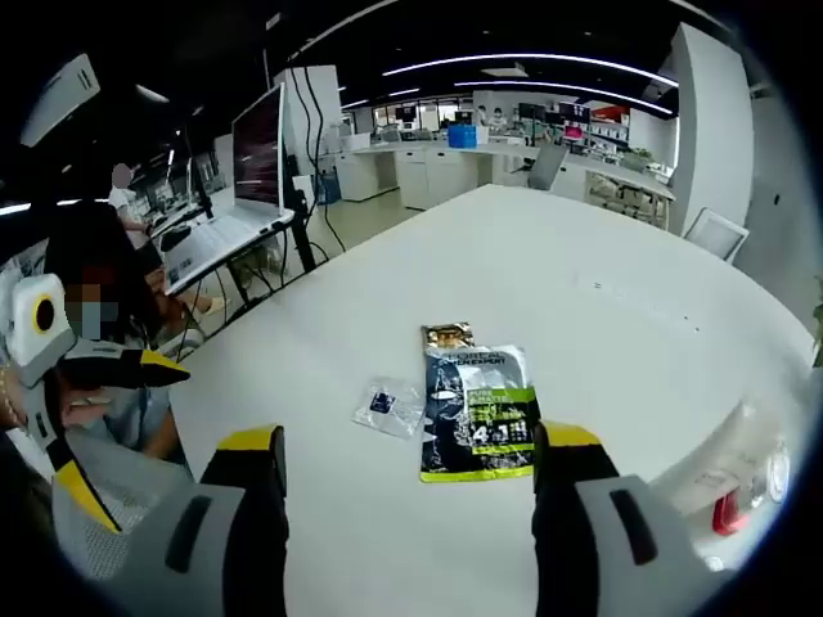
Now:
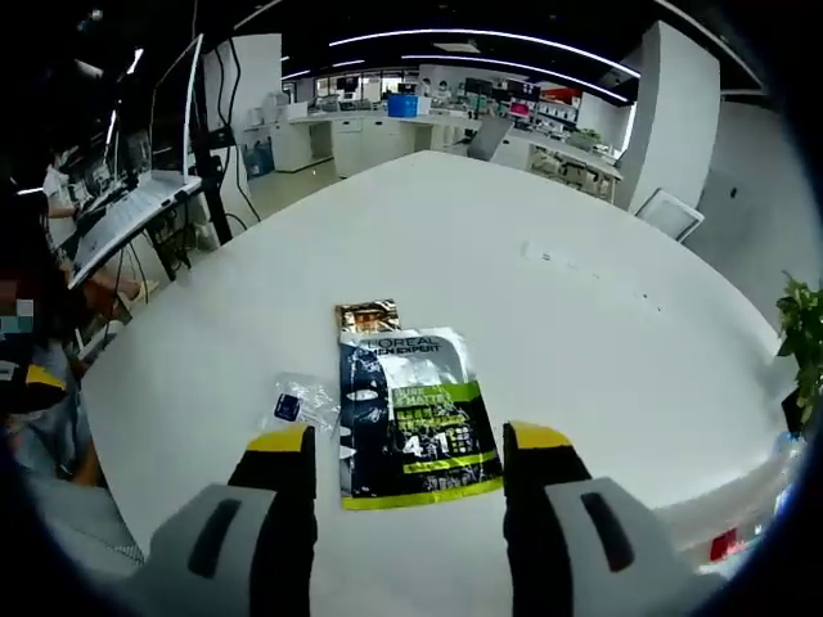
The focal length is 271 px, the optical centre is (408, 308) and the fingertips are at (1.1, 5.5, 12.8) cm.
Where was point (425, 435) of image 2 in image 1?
[490, 426]
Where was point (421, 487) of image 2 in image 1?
[484, 466]
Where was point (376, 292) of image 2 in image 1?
[453, 315]
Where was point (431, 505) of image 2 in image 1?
[490, 481]
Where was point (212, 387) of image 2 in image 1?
[312, 386]
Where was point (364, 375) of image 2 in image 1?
[445, 380]
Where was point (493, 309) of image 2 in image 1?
[549, 330]
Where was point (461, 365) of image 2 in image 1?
[521, 374]
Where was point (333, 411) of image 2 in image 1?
[420, 407]
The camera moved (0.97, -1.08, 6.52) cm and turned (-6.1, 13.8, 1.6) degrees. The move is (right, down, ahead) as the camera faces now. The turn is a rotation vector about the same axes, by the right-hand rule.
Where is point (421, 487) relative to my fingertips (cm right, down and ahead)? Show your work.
Same point in image 1: (484, 466)
Lens distortion: significant, but it mostly cancels in the depth
Without the rotation = (484, 466) rotated by (6.1, -13.8, -1.6) degrees = (418, 423)
Parallax in y = 423 - 487 = -64 px
Pixels from centre = 423 - 308 = 115 px
Depth = (focal length * move down - pixels from centre * move ahead) / parallax = (271 * (-1.08) - 115 * 6.52) / (-64) = (-292.68 - 749.8) / (-64) = -1042.48 / (-64) = 16.3 cm
Right of the camera ≈ 0.9 cm
Down from the camera ≈ 12.9 cm
From the fingertips = (right, down, depth) - fingertips = (0.9, 12.9, 16.3) - (1.1, 5.5, 12.8) = (-0.2, 7.4, 3.5) cm
Would the fingertips close on that exact spot? no
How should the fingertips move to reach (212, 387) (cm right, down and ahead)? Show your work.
Same point in image 1: (312, 386)
Lens distortion: too large to triangulate
Depth ≈ 20.2 cm
Right of the camera ≈ -18.7 cm
Down from the camera ≈ 7.6 cm
From the fingertips = (right, down, depth) - fingertips = (-18.7, 7.6, 20.2) - (1.1, 5.5, 12.8) = (-19.8, 2.1, 7.4) cm
Would the fingertips close on that exact spot? no
